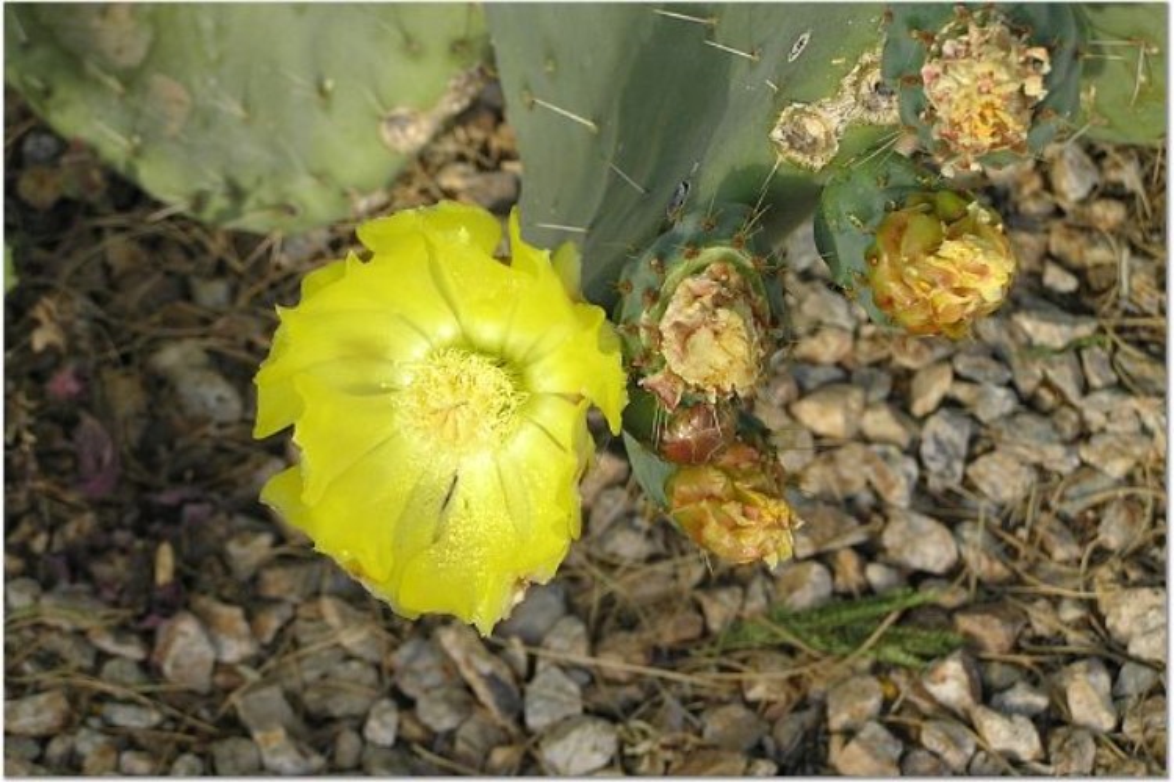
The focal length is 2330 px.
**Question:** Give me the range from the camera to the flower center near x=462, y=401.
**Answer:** 47.3 cm

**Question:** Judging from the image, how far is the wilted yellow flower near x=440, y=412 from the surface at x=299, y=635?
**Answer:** 21.1 cm

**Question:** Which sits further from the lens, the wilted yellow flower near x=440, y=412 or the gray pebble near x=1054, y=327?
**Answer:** the gray pebble

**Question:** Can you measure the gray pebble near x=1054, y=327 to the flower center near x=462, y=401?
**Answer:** 26.2 cm

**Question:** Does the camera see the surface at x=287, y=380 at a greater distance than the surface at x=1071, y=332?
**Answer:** no

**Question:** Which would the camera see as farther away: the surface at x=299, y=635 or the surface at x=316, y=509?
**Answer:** the surface at x=299, y=635

